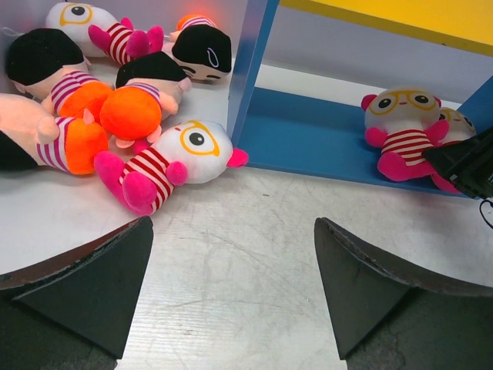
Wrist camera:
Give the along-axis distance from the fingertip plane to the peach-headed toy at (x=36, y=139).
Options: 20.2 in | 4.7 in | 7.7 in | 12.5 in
7.7 in
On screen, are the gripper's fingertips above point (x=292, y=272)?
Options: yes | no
yes
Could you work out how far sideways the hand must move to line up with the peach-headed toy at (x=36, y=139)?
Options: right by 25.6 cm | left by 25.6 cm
left by 25.6 cm
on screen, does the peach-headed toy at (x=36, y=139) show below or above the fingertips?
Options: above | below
above
